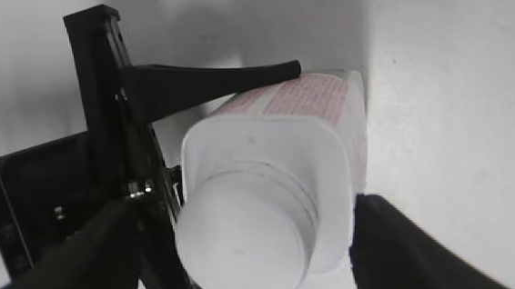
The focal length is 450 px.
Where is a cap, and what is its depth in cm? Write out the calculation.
Location: (245, 248)
Edges: (187, 200), (307, 266)
Apparent span = √((307 - 187)² + (266 - 200)²) = 137 px
Real span ≈ 3.6 cm
Distance = focal length · real span / apparent span = 450 · 3.6 / 137 = 11.8 cm
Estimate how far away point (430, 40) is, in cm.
19.9
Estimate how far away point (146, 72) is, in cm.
16.5
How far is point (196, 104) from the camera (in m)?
0.171
